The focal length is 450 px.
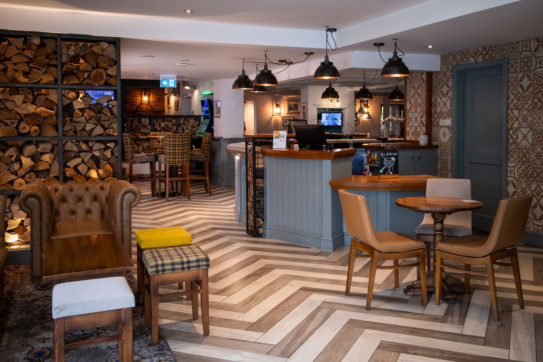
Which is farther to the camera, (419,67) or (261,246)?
(419,67)

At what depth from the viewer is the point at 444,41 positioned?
6.00m

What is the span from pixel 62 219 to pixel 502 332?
402 cm

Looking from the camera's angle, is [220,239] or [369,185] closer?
[369,185]

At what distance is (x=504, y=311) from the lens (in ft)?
11.4

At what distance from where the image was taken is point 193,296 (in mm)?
3324

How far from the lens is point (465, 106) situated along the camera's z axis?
22.4ft

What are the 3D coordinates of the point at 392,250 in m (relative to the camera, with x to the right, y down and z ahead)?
(0.92, 0.53, 3.42)

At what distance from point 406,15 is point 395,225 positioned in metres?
2.46

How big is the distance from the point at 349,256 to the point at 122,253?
2408 mm

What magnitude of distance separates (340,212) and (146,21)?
341 cm

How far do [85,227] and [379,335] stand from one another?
2815 mm

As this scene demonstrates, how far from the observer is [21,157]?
198 inches

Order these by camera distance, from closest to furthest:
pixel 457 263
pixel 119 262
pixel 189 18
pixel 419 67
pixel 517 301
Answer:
pixel 119 262 < pixel 517 301 < pixel 457 263 < pixel 189 18 < pixel 419 67

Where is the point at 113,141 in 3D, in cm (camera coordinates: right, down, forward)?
(-192, -48, 549)

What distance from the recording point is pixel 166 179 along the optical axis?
8.89 meters

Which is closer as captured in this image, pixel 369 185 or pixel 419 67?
pixel 369 185

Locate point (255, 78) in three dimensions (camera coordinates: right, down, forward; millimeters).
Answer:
(-234, -1535, 6750)

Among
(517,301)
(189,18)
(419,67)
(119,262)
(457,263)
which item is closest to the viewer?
(119,262)

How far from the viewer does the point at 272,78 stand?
263 inches

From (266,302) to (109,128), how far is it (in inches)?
120

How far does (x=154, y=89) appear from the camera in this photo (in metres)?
13.8

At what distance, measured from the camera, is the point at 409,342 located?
298 cm
